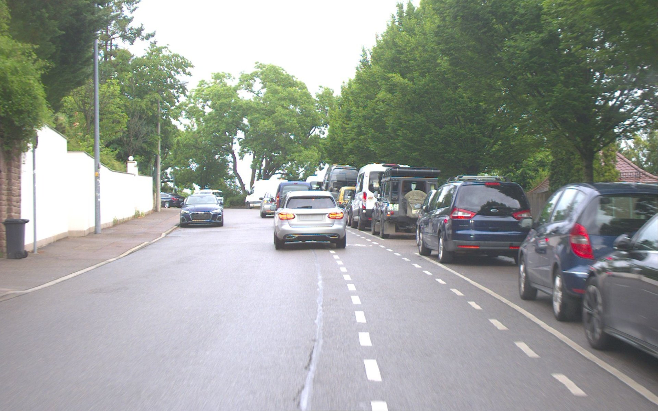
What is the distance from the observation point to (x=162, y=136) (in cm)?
7536

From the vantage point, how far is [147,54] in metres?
76.7

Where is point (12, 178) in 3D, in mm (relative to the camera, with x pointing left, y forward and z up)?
(7495, 28019, 535)

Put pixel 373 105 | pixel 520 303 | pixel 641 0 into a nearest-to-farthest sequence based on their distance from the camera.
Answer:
pixel 520 303, pixel 641 0, pixel 373 105

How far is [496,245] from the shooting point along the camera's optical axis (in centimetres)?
2299

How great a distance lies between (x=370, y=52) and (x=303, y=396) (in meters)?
38.8

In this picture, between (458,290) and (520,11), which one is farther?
(520,11)

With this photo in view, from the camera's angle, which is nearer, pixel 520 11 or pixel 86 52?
pixel 520 11

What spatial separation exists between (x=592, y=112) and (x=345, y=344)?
12455 mm

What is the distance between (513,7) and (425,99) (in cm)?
1465

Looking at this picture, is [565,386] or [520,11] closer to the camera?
[565,386]

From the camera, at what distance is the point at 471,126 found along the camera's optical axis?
40.9 metres

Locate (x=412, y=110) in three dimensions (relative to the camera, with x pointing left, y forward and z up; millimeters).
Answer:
(-2754, 37873, 2898)

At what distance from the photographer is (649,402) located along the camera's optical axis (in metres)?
8.40

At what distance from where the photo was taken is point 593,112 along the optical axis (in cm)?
2230

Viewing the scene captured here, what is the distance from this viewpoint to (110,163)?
41.2 meters

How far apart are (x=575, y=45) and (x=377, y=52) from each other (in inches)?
986

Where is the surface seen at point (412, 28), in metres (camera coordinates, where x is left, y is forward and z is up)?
(-2.83, 38.68, 5.65)

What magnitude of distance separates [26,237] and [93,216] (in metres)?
13.1

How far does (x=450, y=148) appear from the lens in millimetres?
37202

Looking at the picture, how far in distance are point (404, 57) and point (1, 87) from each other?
1550 cm

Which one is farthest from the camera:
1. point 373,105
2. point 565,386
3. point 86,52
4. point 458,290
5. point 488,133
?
point 373,105

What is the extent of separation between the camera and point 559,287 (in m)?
14.0
